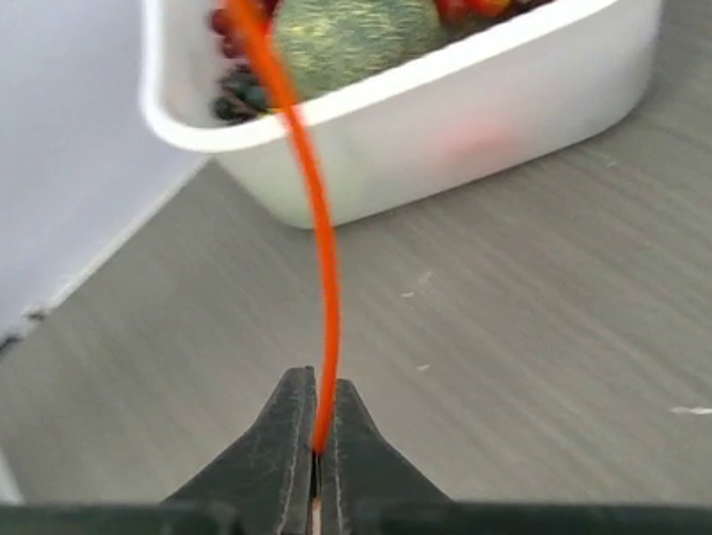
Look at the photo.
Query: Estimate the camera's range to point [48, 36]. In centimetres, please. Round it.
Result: 55 cm.
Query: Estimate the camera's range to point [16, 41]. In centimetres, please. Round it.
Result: 54 cm.
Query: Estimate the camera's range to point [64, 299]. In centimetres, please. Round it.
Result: 60 cm.
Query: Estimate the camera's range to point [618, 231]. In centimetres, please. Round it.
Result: 45 cm.
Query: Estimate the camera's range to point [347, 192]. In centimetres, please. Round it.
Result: 48 cm.
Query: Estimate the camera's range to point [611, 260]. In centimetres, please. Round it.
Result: 44 cm.
